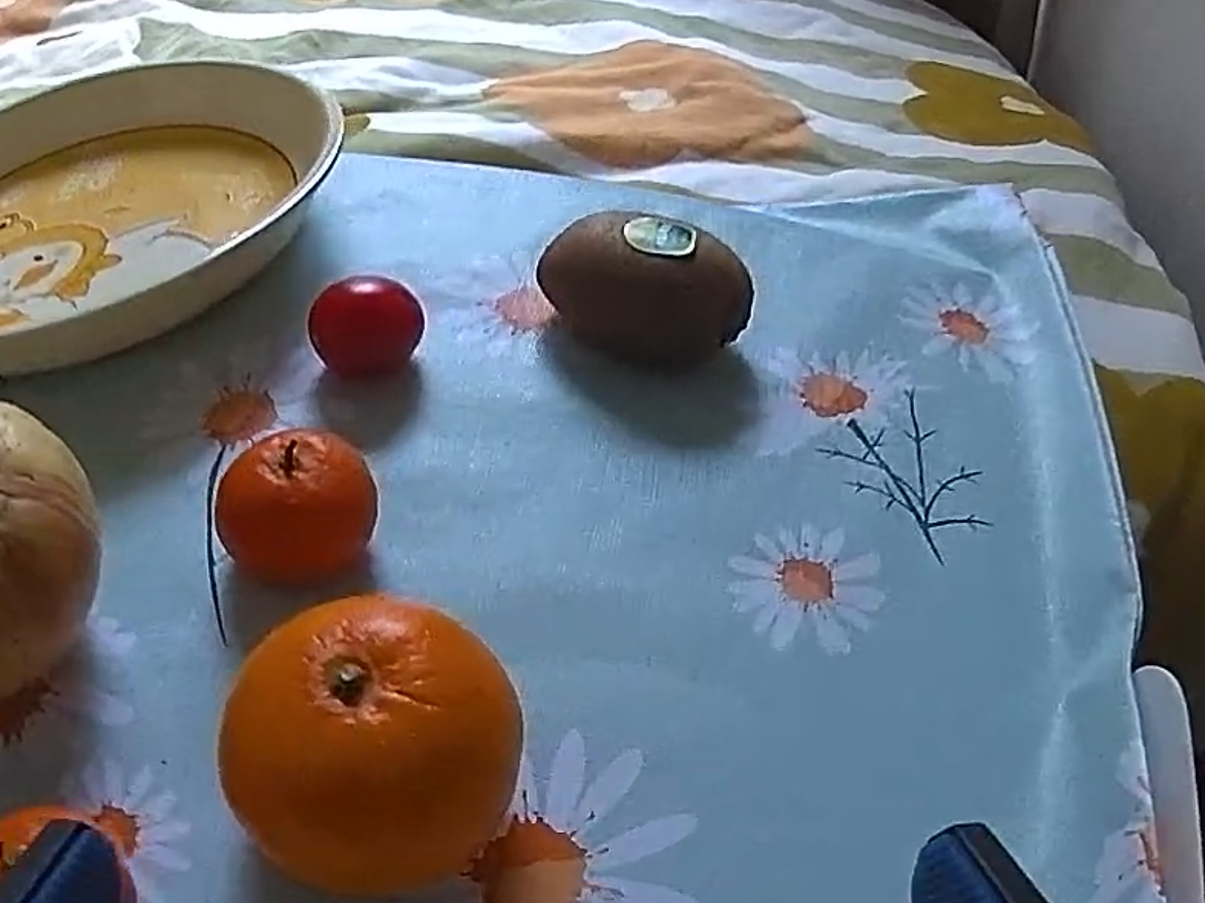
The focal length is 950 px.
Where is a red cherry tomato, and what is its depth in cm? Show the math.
Pixel: (367, 319)
Edge pixels: (307, 327), (423, 327)
Span in the image = 423 - 307 = 116 px
Physical span: about 3.4 cm
Distance = focal length * physical span / span in the image = 950 * 3.4 / 116 = 27.8 cm
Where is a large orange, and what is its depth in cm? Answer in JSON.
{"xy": [374, 727], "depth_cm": 15.8}
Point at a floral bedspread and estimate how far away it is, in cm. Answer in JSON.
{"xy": [716, 77], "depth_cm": 78.8}
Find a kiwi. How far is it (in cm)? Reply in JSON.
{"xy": [647, 292], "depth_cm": 25.6}
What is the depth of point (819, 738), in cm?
20.3
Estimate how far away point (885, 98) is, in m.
0.807
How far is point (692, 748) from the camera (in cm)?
20.2
